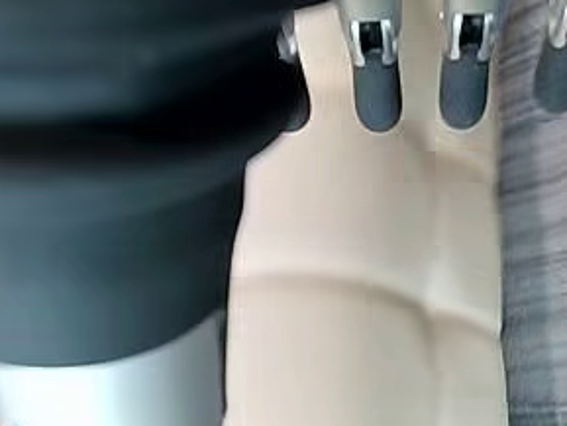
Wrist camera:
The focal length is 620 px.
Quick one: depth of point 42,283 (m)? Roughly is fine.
0.05
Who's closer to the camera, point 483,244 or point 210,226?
point 210,226
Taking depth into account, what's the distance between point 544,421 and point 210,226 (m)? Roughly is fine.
0.69
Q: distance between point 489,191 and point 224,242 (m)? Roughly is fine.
0.76
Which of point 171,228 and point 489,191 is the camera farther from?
point 489,191
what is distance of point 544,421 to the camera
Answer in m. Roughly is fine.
0.64
